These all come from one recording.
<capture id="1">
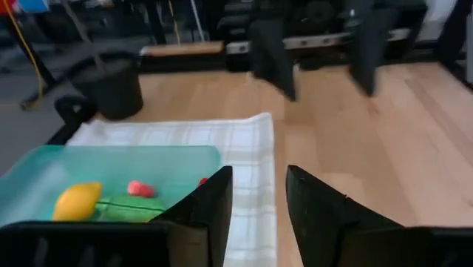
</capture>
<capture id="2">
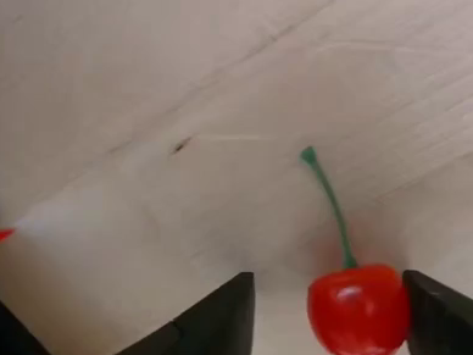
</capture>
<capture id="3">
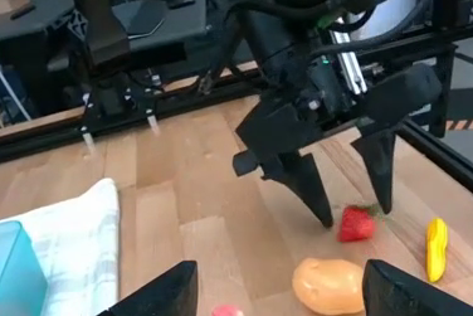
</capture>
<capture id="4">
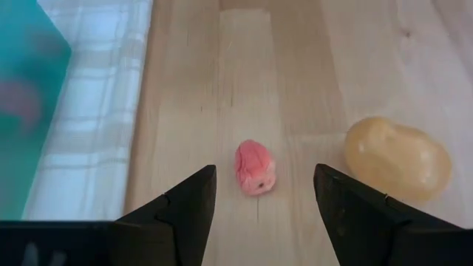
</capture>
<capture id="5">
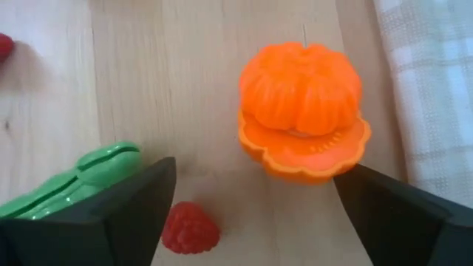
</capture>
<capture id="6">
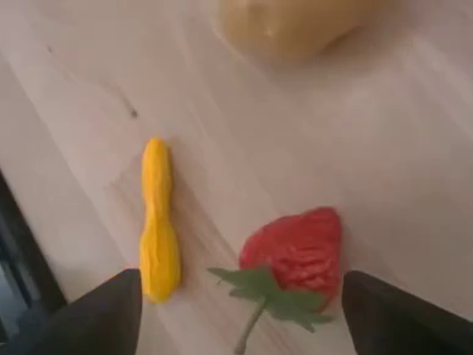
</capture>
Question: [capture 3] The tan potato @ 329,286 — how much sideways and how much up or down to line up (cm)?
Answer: right 4.8 centimeters, then down 9.2 centimeters

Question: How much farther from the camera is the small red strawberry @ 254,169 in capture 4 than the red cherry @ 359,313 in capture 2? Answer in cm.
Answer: 4.9 centimeters

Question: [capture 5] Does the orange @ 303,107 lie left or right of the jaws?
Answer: right

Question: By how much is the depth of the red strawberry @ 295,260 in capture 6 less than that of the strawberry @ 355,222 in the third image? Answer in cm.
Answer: 23.2 centimeters

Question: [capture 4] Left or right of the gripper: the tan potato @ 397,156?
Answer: right

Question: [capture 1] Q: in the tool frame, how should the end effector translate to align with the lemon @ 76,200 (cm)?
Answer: left 20.0 centimeters, then down 11.0 centimeters

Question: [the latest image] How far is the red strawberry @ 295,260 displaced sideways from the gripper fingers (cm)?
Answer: right 1.5 centimeters

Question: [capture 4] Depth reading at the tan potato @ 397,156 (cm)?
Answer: 12.7 centimeters

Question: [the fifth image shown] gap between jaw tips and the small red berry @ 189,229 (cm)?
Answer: 4.2 centimeters

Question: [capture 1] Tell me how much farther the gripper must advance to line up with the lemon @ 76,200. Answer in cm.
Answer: 13.8 centimeters

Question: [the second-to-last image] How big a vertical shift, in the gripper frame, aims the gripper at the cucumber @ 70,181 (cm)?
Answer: down 0.7 centimeters

